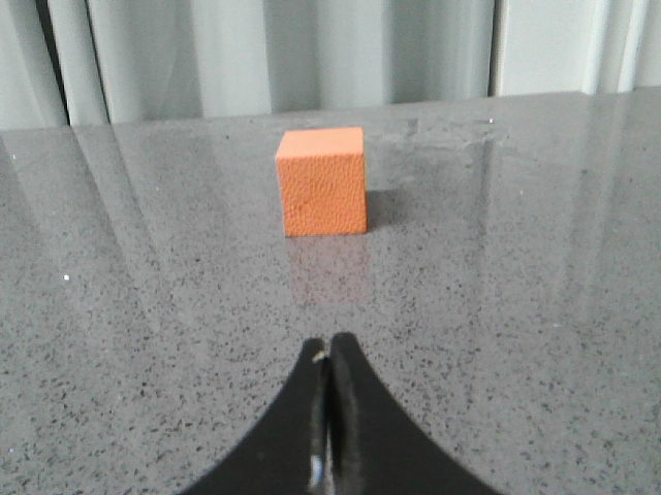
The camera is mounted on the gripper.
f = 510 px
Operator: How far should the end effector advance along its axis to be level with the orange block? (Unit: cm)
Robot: 23.5 cm
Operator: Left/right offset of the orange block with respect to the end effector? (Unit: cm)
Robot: left 0.9 cm
